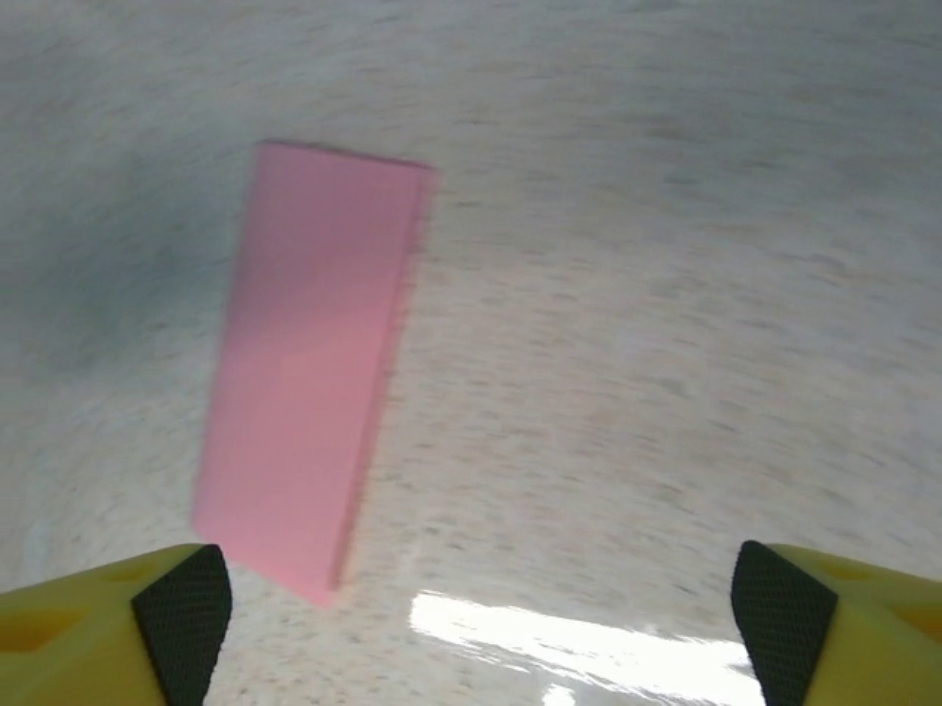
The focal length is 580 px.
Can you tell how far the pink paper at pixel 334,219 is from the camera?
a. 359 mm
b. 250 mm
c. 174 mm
b
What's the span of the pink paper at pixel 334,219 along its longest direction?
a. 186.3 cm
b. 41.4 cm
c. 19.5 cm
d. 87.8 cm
c
